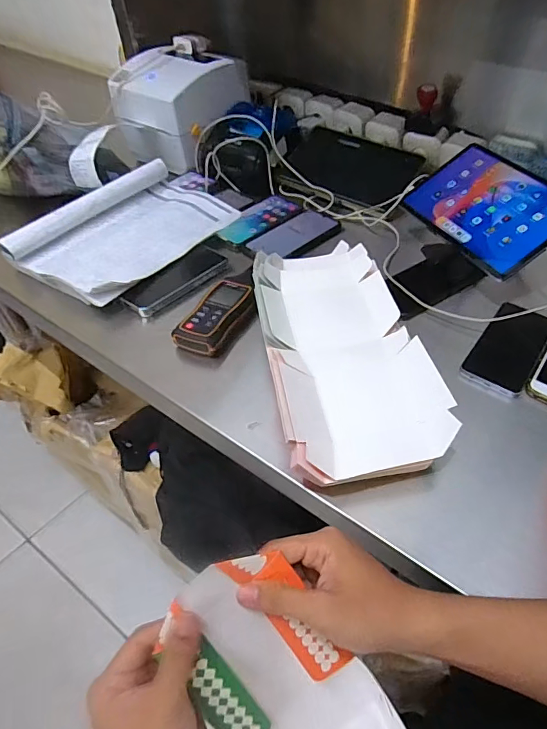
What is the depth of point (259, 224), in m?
0.760
